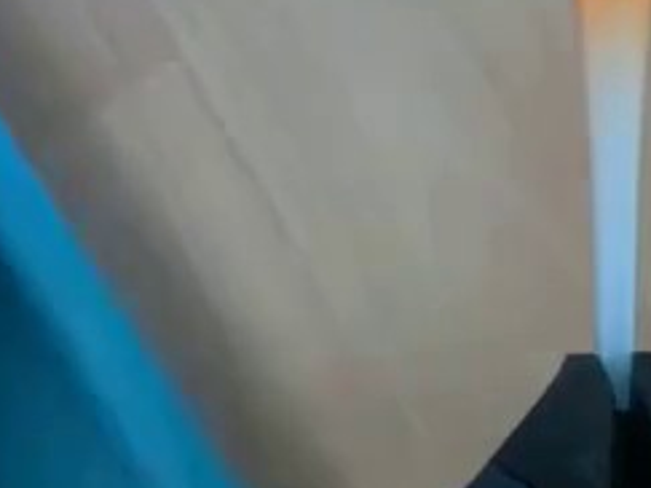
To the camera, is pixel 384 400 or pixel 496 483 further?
pixel 384 400

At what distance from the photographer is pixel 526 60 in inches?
6.03

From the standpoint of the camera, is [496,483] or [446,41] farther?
[446,41]

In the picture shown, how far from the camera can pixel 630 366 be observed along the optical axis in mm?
96

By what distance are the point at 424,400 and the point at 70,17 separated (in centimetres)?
9.6

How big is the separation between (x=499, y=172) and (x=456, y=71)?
0.80 inches

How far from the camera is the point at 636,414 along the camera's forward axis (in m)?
0.08

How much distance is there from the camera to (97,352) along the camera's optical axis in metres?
0.15

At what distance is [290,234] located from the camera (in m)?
0.16

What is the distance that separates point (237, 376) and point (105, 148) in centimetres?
4.8

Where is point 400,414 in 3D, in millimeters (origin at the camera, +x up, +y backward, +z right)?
(-30, -154, 13)

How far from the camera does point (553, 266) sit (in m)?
0.15

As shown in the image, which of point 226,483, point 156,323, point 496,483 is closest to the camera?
point 496,483

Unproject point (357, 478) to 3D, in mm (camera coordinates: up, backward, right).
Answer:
(-41, -155, 6)

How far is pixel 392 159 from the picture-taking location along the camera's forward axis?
0.518 feet

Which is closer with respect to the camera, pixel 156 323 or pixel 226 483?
pixel 226 483

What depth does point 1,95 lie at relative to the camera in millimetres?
177

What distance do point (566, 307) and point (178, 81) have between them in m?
0.08

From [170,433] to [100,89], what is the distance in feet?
0.22

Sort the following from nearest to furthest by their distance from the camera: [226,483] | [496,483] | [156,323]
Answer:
[496,483] → [226,483] → [156,323]

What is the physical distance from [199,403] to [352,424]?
28 millimetres

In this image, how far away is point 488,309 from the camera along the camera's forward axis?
152 mm

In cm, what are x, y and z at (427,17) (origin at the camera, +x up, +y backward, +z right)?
(4.1, -15.8, 1.9)
